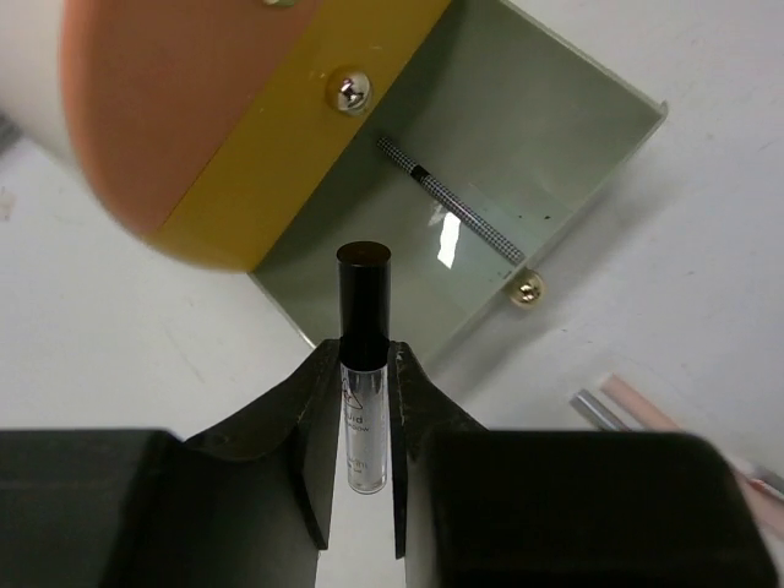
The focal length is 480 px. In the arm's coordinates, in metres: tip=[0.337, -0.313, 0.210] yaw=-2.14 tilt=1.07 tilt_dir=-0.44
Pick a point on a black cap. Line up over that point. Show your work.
Black cap: at (364, 294)
Spot straight below the gripper: (365, 352)
Offset right in the picture ≈ 0.007 m
Offset up in the picture ≈ 0.014 m
Picture right, in the arm's axes = (cos(yaw), sin(yaw)) = (cos(-2.14), sin(-2.14)) = (-0.539, -0.842)
Picture up, in the arm's axes = (-sin(yaw), cos(yaw)) = (0.842, -0.539)
Move = offset right · picture right + offset up · picture up = 0.007 · (-0.539, -0.842) + 0.014 · (0.842, -0.539) = (0.008, -0.013) m
New position = tip + move = (0.337, -0.313) + (0.008, -0.013) = (0.345, -0.326) m
Distance to move = √(0.008² + (-0.013)²) = 0.015 m
Lined up to begin with (within 0.02 m)? 0.015 < 0.02, so yes
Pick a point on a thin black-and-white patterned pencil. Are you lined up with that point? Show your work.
Thin black-and-white patterned pencil: at (447, 202)
Spot straight below the gripper: (365, 352)
Offset right in the picture ≈ 0.007 m
Offset up in the picture ≈ 0.113 m
Picture right, in the arm's axes = (cos(yaw), sin(yaw)) = (cos(-2.14), sin(-2.14)) = (-0.539, -0.842)
Picture up, in the arm's axes = (-sin(yaw), cos(yaw)) = (0.842, -0.539)
Move = offset right · picture right + offset up · picture up = 0.007 · (-0.539, -0.842) + 0.113 · (0.842, -0.539) = (0.091, -0.067) m
New position = tip + move = (0.337, -0.313) + (0.091, -0.067) = (0.428, -0.380) m
Distance to move = √(0.091² + (-0.067)²) = 0.113 m
Lined up (within 0.02 m)? 0.113 ≥ 0.02, so no
